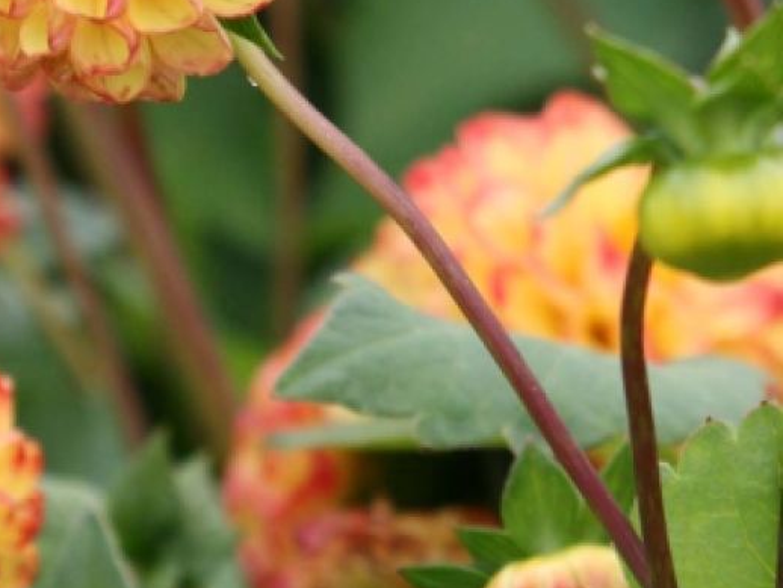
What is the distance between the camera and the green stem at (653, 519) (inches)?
16.5
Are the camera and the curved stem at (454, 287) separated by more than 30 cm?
yes
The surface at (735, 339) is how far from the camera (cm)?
52.0
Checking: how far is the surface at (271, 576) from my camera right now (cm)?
55.4
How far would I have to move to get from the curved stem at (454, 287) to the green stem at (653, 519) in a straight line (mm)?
34
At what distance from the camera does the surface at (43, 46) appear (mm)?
422
